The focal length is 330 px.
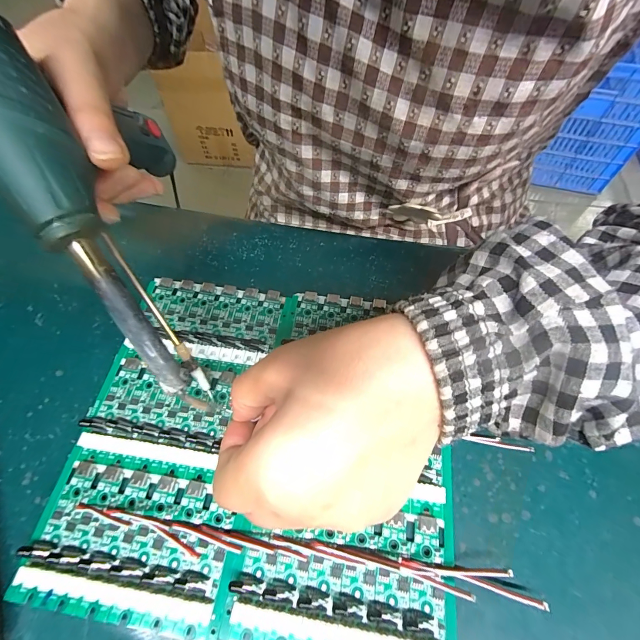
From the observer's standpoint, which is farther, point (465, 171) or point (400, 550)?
point (465, 171)

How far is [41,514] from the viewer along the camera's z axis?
172 millimetres

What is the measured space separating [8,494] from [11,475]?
1.0cm

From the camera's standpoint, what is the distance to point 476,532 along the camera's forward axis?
0.171 m

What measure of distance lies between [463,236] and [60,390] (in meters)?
0.329

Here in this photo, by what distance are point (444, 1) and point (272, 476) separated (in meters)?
0.212

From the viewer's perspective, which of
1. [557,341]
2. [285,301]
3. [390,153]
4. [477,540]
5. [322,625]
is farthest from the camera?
[285,301]

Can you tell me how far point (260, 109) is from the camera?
211 millimetres

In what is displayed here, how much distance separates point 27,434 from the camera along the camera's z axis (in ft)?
0.639

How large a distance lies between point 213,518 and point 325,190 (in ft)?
0.724

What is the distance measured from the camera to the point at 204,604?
15.3 centimetres

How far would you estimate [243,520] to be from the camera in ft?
0.563

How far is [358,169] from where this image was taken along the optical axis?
229mm

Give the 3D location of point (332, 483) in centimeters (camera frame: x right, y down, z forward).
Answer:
(0.5, 6.1, 12.2)

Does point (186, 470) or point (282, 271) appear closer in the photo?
point (186, 470)

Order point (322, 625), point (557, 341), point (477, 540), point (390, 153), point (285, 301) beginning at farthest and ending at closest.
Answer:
point (285, 301)
point (390, 153)
point (477, 540)
point (322, 625)
point (557, 341)

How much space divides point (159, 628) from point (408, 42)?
0.990 feet

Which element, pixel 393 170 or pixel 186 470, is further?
pixel 393 170

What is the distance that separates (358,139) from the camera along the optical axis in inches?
7.93

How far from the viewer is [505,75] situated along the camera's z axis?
0.159m

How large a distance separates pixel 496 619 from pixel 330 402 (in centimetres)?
13.8

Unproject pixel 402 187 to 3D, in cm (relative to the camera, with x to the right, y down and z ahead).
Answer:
(5.5, -8.9, 22.6)

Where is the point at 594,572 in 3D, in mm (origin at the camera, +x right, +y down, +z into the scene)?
(132, 121, 162)
